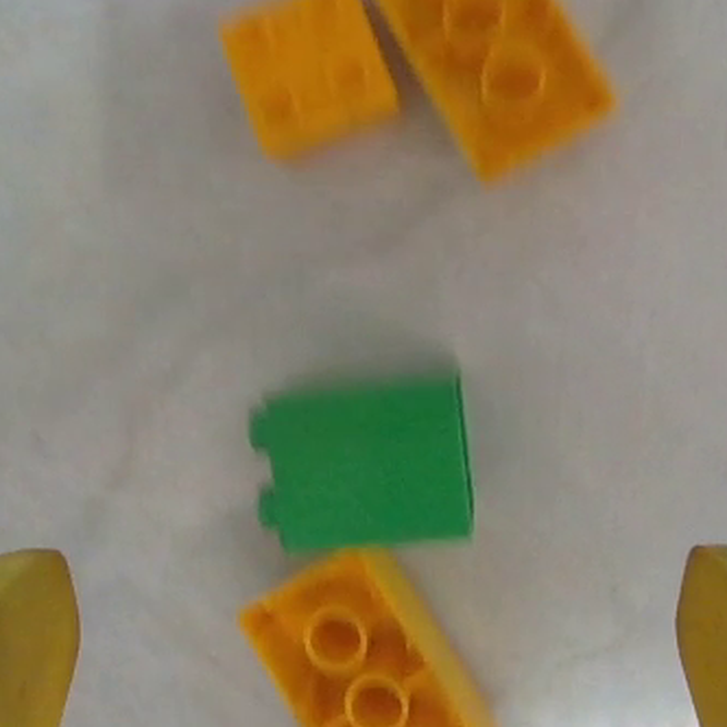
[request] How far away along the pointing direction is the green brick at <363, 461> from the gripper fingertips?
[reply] 7 cm
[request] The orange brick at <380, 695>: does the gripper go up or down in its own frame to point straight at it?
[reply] down
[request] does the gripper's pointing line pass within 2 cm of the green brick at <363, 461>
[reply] no
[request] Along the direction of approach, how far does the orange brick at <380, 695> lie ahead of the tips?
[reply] 5 cm
